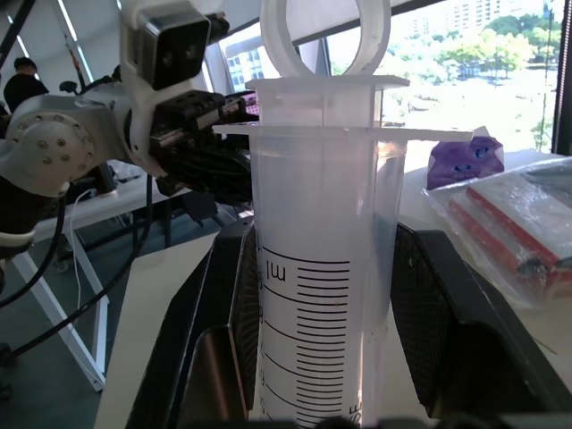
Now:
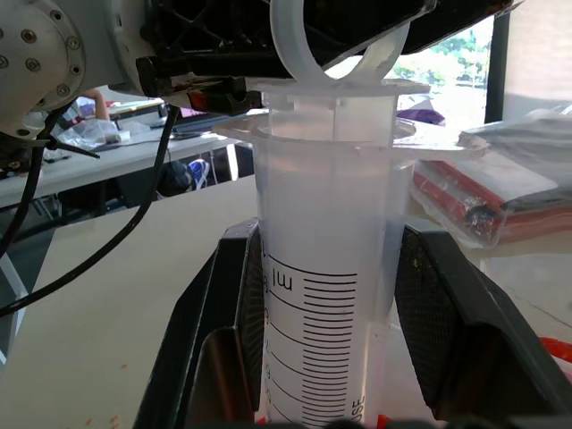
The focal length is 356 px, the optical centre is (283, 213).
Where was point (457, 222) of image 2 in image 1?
[507, 275]
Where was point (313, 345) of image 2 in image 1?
moved
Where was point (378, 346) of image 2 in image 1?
on the gripper
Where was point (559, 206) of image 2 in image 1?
out of view
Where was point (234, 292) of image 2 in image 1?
on the gripper
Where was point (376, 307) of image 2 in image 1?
on the gripper
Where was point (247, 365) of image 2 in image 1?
on the gripper
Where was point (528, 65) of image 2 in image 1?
out of view
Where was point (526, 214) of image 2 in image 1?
out of view
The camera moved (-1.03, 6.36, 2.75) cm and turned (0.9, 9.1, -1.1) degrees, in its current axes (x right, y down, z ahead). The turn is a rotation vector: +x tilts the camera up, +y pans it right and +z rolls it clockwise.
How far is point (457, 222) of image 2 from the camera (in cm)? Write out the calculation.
Match in image 1: (507, 275)
Lens distortion: small
With the camera's turn undone = (507, 275) rotated by (-0.9, -9.1, 1.1) degrees = (434, 279)
Disparity in y = 279 - 222 = 57 px
Pixels from centre = 279 - 213 = 66 px
Depth = (focal length · move down - pixels from centre · move ahead) / disparity = (356 · 6.36 - 66 · 2.75) / 57 = (2264.16 - 181.5) / 57 = 2082.66 / 57 = 36.5 cm
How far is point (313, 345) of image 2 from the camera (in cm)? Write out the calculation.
Match in image 1: it moved, so can't triangulate
Depth ≈ 8.5 cm
